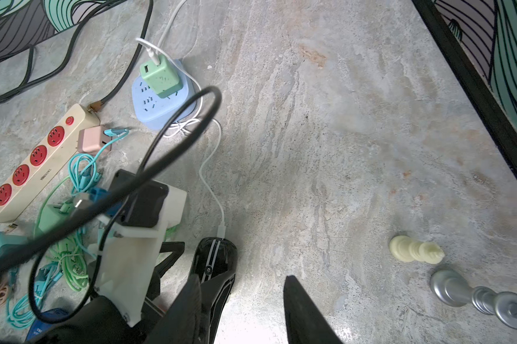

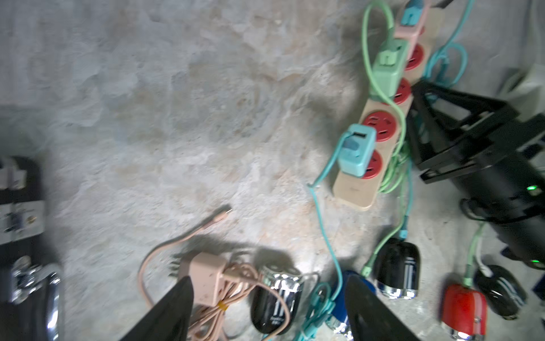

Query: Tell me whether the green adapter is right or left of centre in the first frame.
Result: left
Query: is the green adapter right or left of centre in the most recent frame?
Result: right
